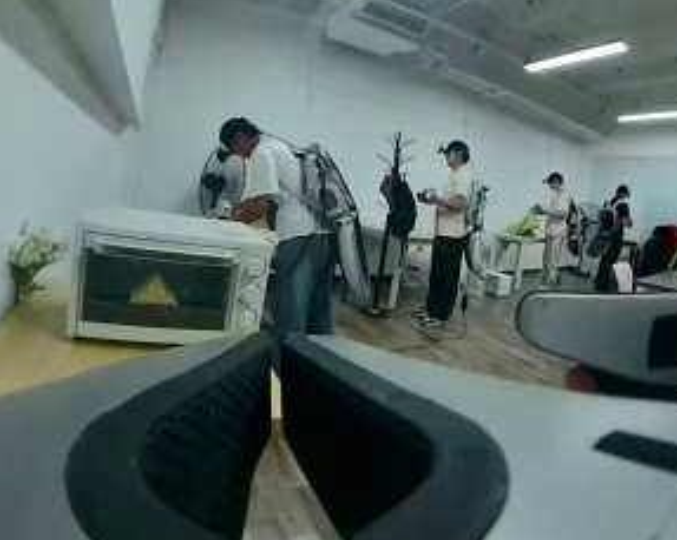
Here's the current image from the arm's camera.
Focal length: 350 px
Which of point <71, 366> and point <338, 34> is at the greater distance from the camera? Point <338, 34>
Report the depth value at point <515, 3>. Measure in feet. 9.9 ft
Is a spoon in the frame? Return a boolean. False
